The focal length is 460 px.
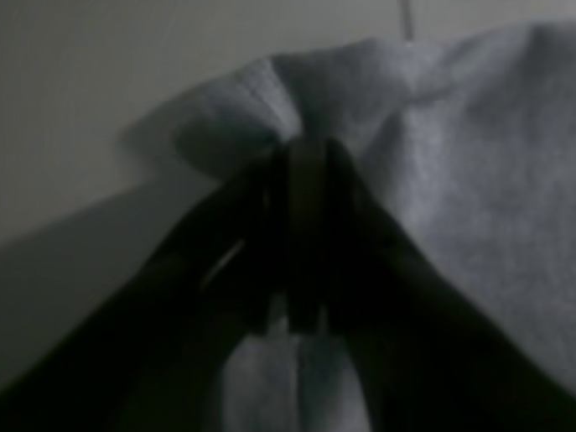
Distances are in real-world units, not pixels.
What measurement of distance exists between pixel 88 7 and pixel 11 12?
0.019 meters

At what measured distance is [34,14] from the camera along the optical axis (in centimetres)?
11.1

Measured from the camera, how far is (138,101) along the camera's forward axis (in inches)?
4.50

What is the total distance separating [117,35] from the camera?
0.370ft

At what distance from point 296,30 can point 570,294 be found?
100 millimetres

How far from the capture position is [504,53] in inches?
4.63

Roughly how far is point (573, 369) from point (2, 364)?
14.6cm

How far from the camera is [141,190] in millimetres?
116

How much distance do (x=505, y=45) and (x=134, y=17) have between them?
0.318 feet

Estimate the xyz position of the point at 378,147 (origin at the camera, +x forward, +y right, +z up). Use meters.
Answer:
(0.113, 0.023, 0.017)

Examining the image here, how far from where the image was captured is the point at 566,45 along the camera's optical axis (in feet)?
0.390

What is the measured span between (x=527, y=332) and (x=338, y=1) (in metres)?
0.100

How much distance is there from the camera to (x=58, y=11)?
4.39 inches

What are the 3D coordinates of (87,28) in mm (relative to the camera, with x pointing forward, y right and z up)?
(112, -50, 47)

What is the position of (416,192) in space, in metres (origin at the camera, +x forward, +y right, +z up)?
(0.114, 0.032, 0.006)

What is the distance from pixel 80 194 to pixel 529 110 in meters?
0.118

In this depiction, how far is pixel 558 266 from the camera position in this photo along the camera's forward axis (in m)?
0.119

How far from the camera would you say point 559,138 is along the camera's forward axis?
0.389ft
